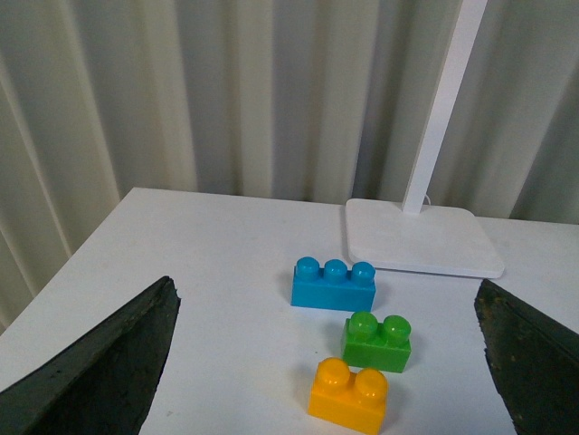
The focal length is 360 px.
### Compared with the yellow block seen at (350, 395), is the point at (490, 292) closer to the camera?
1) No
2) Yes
2)

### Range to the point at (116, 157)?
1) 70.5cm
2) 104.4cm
1)

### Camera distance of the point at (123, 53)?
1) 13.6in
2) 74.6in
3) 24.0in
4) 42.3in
3)

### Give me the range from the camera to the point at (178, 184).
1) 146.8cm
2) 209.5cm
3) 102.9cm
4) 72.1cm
4)

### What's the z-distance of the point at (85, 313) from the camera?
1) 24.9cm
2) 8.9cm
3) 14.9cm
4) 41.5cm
4)

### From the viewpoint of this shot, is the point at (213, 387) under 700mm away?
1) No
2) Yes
2)

